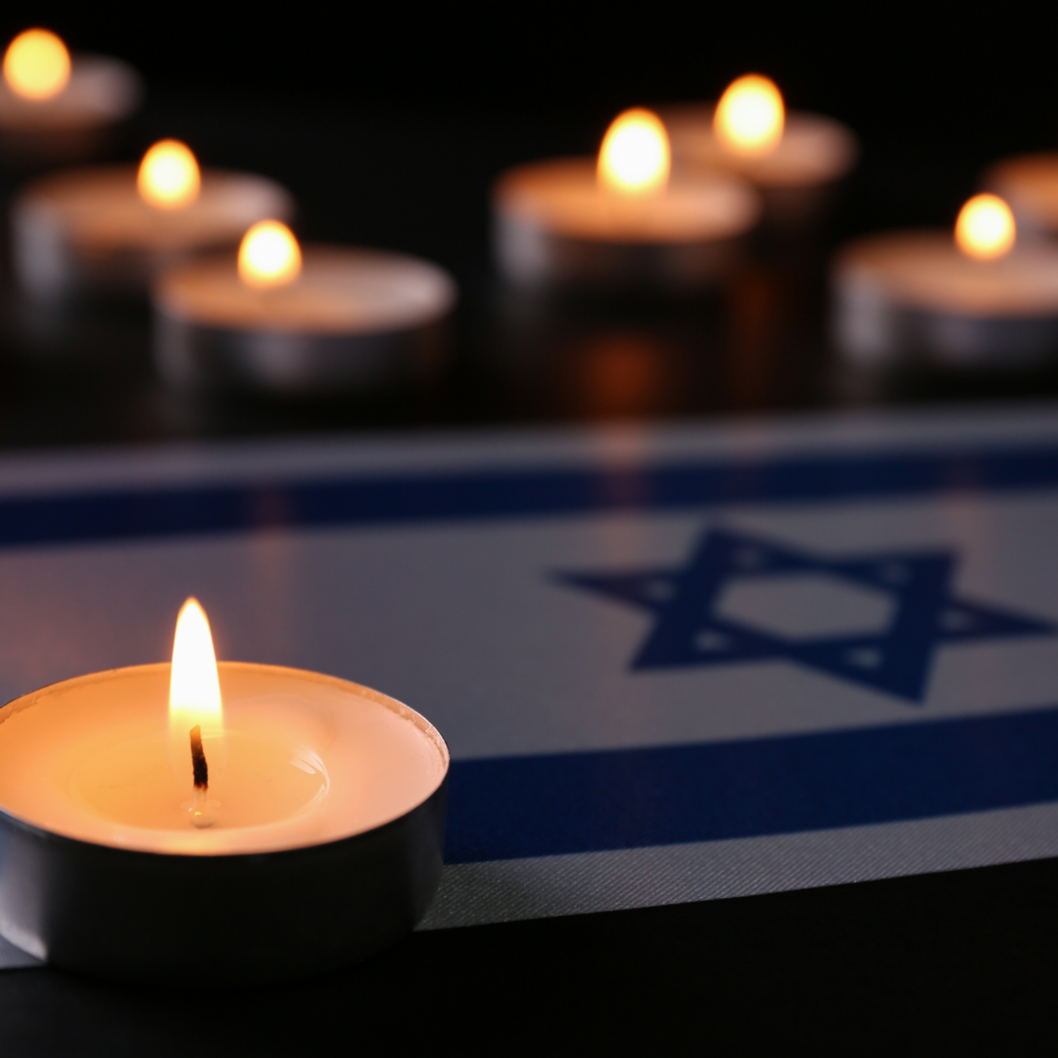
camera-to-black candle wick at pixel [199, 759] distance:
19.2 cm
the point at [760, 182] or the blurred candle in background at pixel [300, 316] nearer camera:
the blurred candle in background at pixel [300, 316]
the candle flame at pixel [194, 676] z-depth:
19.6 cm
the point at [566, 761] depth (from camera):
22.3 cm
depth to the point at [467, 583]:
25.8 cm
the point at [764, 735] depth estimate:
23.0 cm
